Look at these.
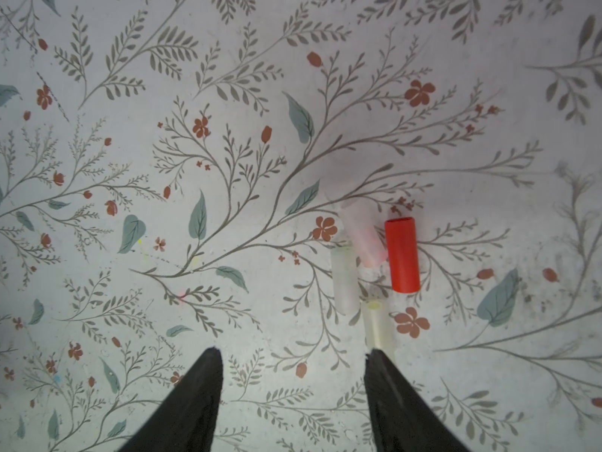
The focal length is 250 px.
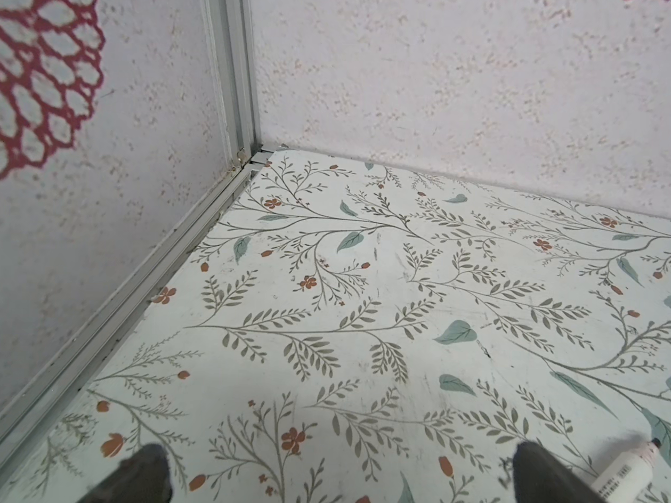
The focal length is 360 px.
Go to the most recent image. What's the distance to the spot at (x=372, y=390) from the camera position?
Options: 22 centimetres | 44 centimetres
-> 22 centimetres
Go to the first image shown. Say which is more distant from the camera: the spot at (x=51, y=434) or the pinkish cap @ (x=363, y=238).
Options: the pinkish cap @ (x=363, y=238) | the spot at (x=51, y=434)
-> the spot at (x=51, y=434)
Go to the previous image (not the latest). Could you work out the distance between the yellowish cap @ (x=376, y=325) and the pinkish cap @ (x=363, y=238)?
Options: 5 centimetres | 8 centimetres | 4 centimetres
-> 5 centimetres
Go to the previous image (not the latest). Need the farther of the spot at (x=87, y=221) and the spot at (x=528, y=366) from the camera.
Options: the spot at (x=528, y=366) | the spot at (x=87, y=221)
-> the spot at (x=87, y=221)
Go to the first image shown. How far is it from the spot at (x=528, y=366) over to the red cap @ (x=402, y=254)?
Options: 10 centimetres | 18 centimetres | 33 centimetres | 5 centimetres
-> 10 centimetres
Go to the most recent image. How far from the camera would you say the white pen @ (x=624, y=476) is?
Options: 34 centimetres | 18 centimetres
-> 18 centimetres
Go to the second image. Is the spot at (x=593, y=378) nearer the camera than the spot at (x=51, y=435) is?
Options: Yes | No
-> No
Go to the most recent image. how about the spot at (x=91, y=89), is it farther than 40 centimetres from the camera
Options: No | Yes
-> No
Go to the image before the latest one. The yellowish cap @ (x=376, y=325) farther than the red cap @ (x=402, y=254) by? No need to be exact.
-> 2 centimetres.
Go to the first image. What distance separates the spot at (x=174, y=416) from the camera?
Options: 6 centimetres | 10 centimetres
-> 6 centimetres
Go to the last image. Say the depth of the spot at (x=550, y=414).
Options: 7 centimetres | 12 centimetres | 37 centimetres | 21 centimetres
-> 21 centimetres
